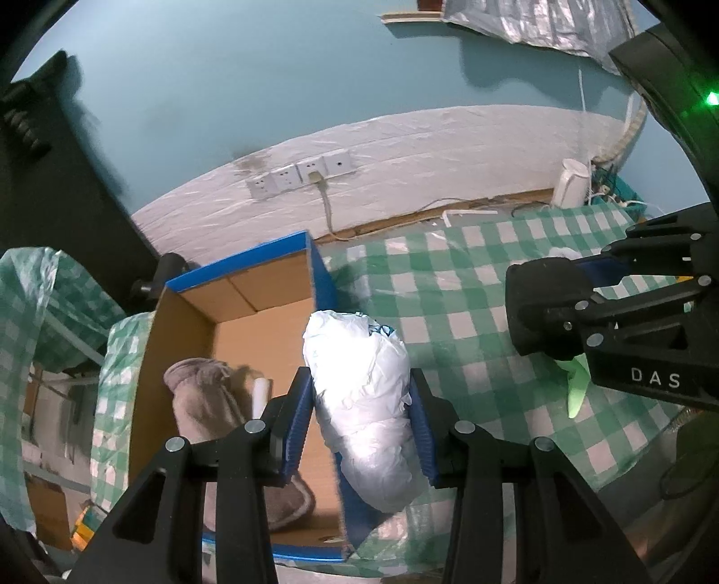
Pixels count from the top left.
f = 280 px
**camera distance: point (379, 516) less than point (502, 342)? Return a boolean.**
true

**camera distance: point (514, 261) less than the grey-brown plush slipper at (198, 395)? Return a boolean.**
false

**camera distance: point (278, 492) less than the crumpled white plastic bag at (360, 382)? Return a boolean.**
false

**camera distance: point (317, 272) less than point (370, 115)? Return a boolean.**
true

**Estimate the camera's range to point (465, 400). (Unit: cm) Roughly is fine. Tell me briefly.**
Around 26 cm.

